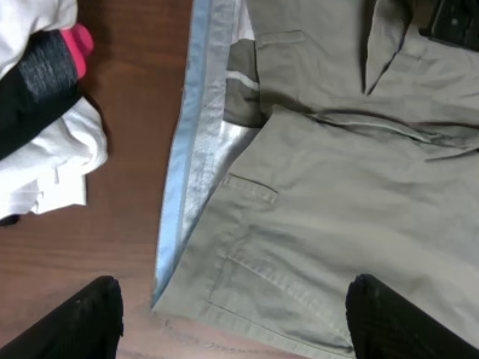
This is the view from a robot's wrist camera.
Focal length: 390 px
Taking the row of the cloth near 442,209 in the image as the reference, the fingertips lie below it.
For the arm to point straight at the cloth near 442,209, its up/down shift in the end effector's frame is 14.5 centimetres down.
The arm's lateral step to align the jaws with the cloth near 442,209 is 20.3 centimetres right.
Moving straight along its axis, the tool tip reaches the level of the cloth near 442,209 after 25.5 centimetres.
